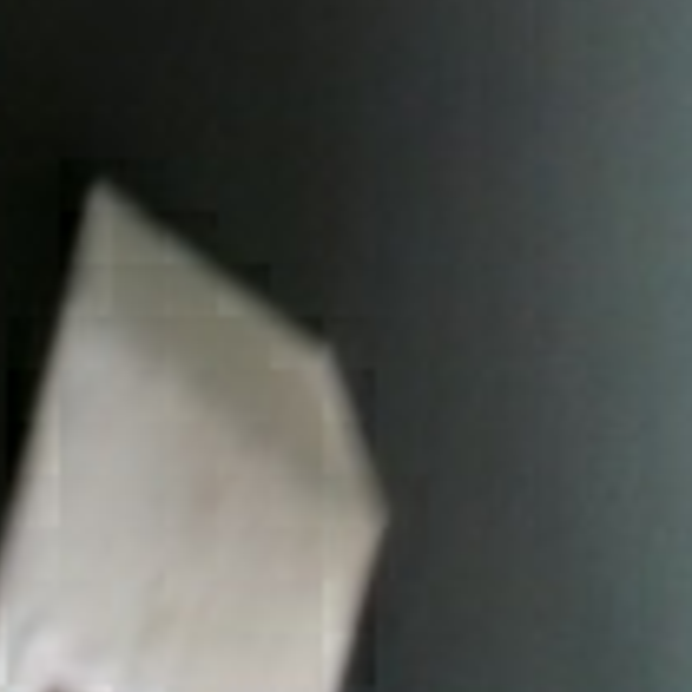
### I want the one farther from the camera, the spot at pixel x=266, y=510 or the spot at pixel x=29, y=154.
The spot at pixel x=29, y=154

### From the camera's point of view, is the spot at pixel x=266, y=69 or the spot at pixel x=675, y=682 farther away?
The spot at pixel x=675, y=682

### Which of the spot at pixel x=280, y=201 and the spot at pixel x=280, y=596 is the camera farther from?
The spot at pixel x=280, y=201

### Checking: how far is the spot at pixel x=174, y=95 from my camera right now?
Around 12 centimetres

